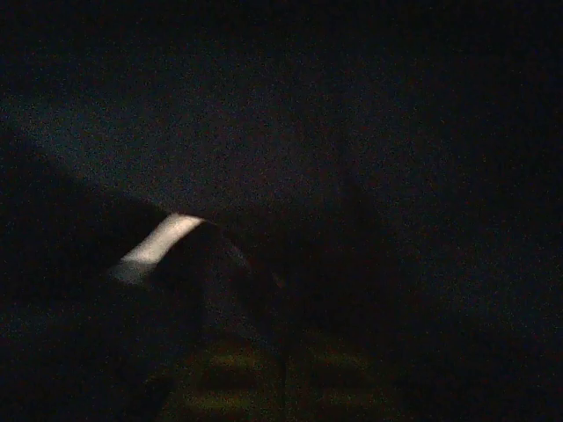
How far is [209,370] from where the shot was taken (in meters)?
0.07

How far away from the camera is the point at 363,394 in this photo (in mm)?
60

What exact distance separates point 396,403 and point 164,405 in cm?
3.8

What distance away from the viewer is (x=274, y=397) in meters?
0.06

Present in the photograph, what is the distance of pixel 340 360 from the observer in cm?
7.2

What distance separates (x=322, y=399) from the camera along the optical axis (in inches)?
2.36

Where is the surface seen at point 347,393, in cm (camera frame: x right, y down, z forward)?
(1.2, 3.2, 6.1)

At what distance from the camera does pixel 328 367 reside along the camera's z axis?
7.1 cm

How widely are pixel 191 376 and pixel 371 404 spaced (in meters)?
0.03

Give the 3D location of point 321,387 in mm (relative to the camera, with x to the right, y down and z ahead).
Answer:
(8, 33, 65)

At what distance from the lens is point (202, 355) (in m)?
0.07

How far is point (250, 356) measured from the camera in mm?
73

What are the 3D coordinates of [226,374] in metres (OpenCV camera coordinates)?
(-0.010, 0.033, 0.070)

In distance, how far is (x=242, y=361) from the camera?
0.07m
